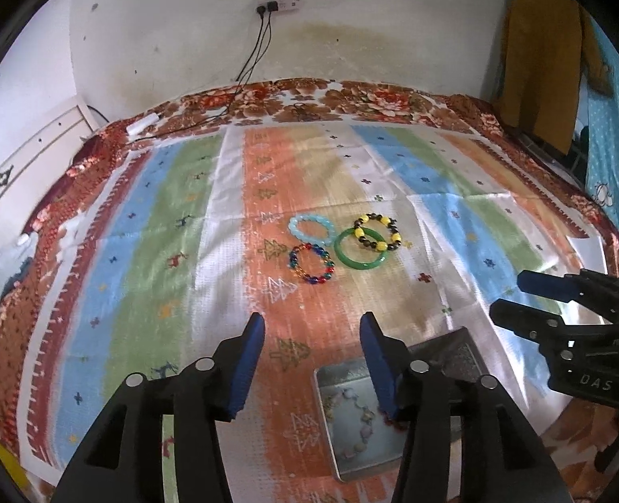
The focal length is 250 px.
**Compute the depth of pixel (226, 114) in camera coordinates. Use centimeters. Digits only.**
73.2

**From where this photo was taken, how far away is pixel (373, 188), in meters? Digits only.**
0.437

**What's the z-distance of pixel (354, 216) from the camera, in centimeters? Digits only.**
38.0

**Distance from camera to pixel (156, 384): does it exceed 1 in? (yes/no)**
Yes.

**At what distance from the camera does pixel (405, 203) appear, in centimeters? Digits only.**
40.7

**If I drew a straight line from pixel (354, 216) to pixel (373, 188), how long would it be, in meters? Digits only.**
0.097

